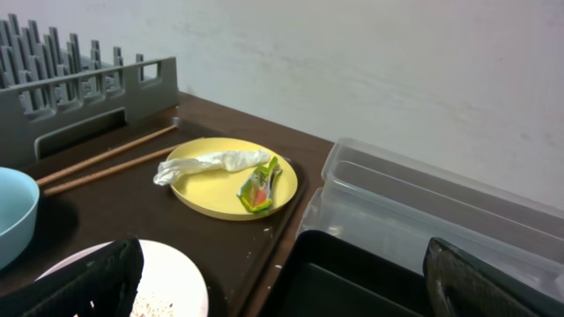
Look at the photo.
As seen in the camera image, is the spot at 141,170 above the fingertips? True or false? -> True
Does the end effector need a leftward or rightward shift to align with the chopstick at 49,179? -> Left
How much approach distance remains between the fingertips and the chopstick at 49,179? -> 8.6 inches
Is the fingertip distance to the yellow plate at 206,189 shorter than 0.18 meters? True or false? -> False
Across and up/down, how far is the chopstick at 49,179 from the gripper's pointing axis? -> Left: 10.7 inches; down: 3.6 inches
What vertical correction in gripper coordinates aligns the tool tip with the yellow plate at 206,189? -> Down: 5.0 inches
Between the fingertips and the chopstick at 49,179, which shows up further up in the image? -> The chopstick at 49,179
